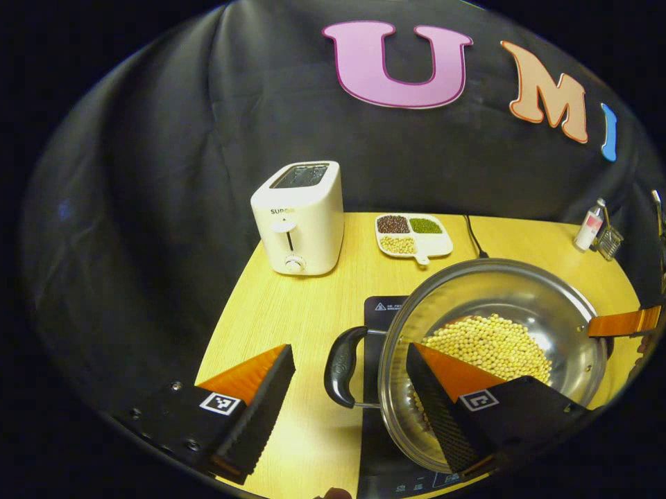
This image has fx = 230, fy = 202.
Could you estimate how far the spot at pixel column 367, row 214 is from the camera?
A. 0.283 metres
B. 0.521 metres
B. 0.521 metres
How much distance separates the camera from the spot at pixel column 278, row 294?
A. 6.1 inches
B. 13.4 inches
B. 13.4 inches
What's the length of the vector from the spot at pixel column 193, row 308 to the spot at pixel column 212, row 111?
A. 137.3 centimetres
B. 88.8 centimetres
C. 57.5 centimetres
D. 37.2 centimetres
C. 57.5 centimetres
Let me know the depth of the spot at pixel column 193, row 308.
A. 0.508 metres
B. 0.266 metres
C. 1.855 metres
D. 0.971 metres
A. 0.508 metres
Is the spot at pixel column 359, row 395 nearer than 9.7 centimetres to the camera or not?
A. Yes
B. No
B. No
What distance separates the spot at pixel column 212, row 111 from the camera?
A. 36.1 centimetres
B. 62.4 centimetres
A. 36.1 centimetres
